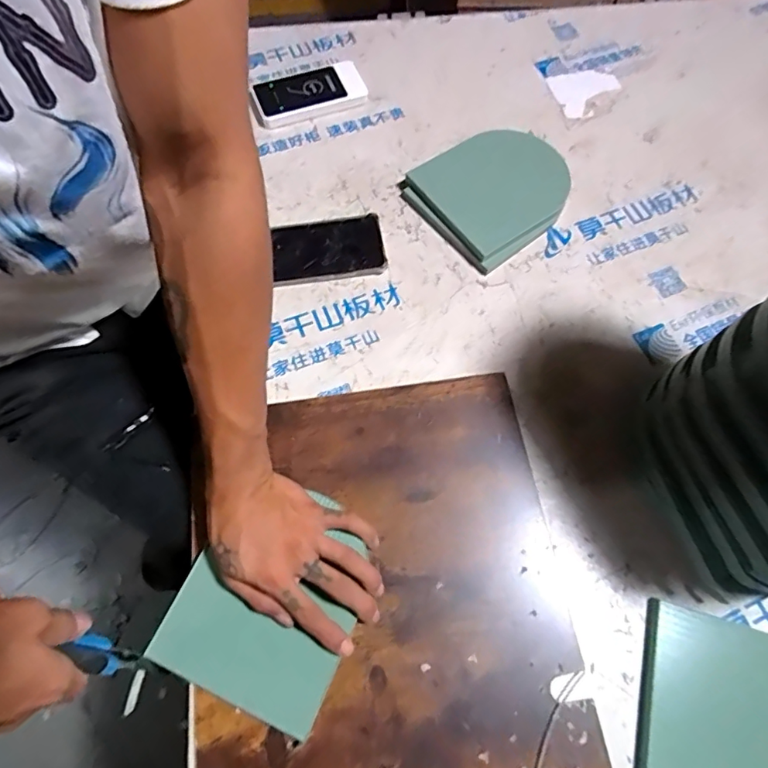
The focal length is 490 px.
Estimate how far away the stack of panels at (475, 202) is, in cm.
59.5
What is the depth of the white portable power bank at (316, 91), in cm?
65.0
